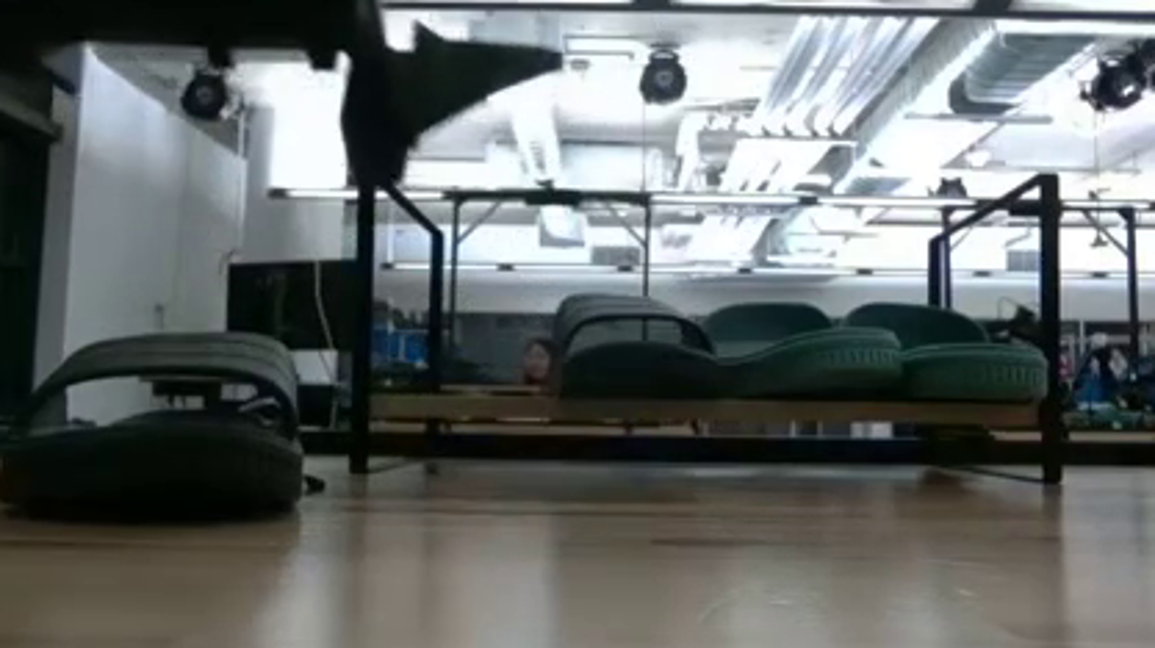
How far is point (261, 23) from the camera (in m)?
0.359
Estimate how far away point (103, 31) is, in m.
0.361
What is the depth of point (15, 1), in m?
0.347
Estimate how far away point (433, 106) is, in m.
0.402
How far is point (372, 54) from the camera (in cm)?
40.4
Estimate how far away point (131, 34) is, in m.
0.363
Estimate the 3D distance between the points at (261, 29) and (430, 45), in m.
0.083
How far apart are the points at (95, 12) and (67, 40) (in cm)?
2.6
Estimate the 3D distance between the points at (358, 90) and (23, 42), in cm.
13.1
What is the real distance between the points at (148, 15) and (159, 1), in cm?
0.8
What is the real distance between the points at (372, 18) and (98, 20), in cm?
10.5
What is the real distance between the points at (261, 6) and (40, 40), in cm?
8.4
